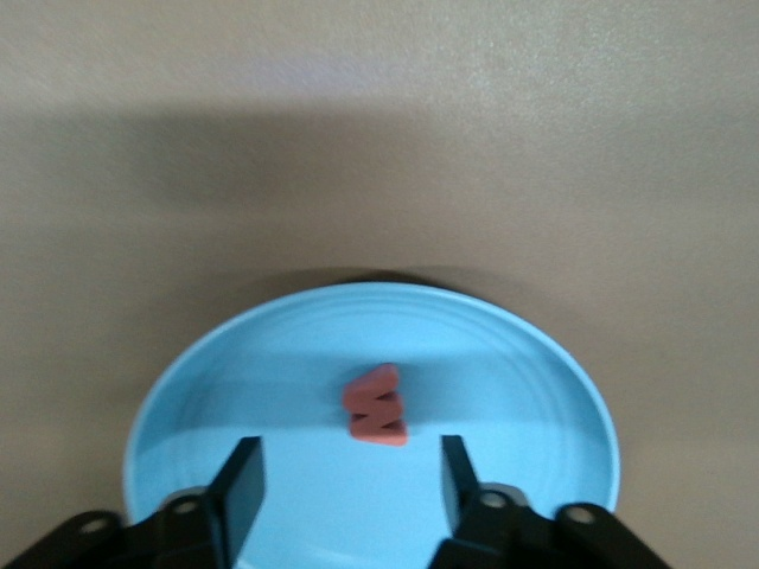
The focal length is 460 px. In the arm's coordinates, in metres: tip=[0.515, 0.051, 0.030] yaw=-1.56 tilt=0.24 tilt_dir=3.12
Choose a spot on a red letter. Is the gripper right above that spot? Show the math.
Red letter: pixel (376, 404)
Going straight down, the gripper lands at: (354, 414)
Gap right in the image ≈ 0.009 m
Gap up in the image ≈ 0.005 m
Image right, in the arm's axes = (cos(yaw), sin(yaw)) = (cos(-1.56), sin(-1.56)) = (0.011, -1.000)
Image up, in the arm's axes = (-sin(yaw), cos(yaw)) = (1.000, 0.011)
Move = gap right · image right + gap up · image up = 0.009 · (0.011, -1.000) + 0.005 · (1.000, 0.011) = (0.005, -0.009) m
Target = tip + move = (0.515, 0.051) + (0.005, -0.009) = (0.520, 0.042) m
Length of the move = √(0.005² + (-0.009)²) = 0.010 m
Lined up (within 0.02 m)? 0.010 < 0.02, so yes
